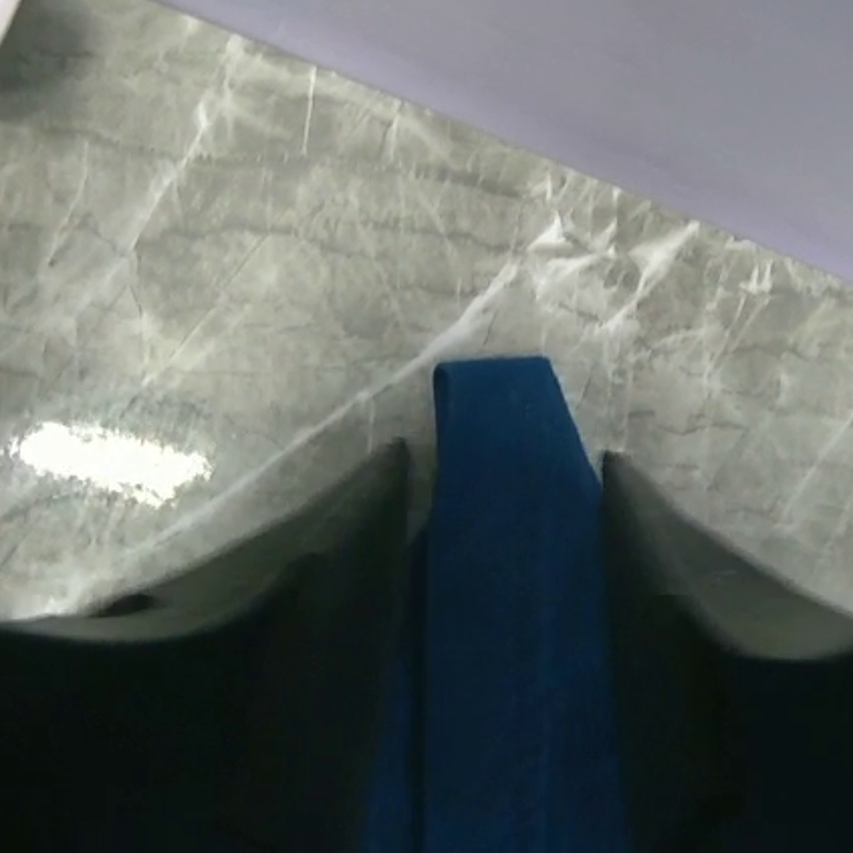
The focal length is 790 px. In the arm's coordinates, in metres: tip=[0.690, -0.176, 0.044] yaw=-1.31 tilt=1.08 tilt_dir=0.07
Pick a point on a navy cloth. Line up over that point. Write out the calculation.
Navy cloth: pixel (499, 753)
Going straight down, the gripper lands at: (485, 470)
Offset right in the picture: about 0.004 m
Offset up in the picture: about -0.055 m
Picture right, in the arm's axes = (cos(yaw), sin(yaw)) = (cos(-1.31), sin(-1.31)) = (0.258, -0.966)
Picture up, in the arm's axes = (-sin(yaw), cos(yaw)) = (0.966, 0.258)
Move = offset right * picture right + offset up * picture up = 0.004 * (0.258, -0.966) + (-0.055) * (0.966, 0.258) = (-0.052, -0.018) m
Goal = tip + move = (0.690, -0.176) + (-0.052, -0.018) = (0.638, -0.194) m
Length of the move = sqrt((-0.052)^2 + (-0.018)^2) = 0.055 m
Lined up already (within 0.02 m)? 0.055 >= 0.02, so no
